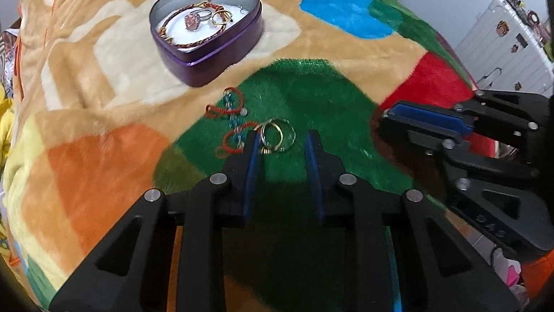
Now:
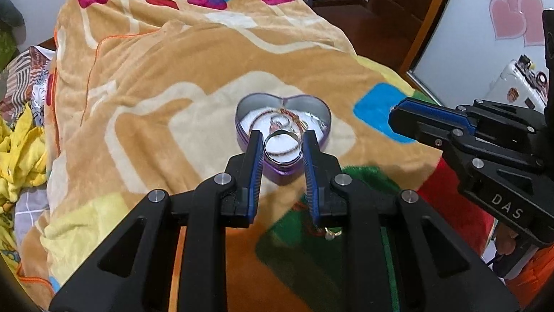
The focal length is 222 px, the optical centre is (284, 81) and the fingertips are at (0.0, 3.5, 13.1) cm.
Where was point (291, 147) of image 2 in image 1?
[207, 37]
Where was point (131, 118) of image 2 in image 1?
[63, 45]
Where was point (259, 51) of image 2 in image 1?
out of view
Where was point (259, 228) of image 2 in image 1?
[162, 142]
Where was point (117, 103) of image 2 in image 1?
[56, 37]
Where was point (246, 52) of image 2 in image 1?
out of view
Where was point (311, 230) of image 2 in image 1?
[226, 144]
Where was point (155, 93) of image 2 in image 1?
[88, 18]
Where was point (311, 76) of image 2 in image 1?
out of view
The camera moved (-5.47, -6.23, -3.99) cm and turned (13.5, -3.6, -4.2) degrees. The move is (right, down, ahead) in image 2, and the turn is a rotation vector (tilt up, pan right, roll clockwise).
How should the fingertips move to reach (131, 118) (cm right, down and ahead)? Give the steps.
Same point in image 1: (63, 45)
Lens distortion: too large to triangulate
Estimated depth ≈ 20.9 cm
Right of the camera ≈ -17.6 cm
Down from the camera ≈ 4.2 cm
Offset = (right, down, depth) − fingertips = (-17.6, 4.2, 20.9) − (0.0, 3.5, 13.1) = (-17.6, 0.7, 7.8) cm
Between the fingers? no
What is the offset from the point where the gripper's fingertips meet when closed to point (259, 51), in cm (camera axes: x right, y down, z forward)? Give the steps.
Same point in image 1: out of view, so can't triangulate
Estimated depth ≈ 32.6 cm
Right of the camera ≈ -3.8 cm
Down from the camera ≈ -4.5 cm
Offset = (right, down, depth) − fingertips = (-3.8, -4.5, 32.6) − (0.0, 3.5, 13.1) = (-3.8, -8.0, 19.5) cm
Between the fingers? no
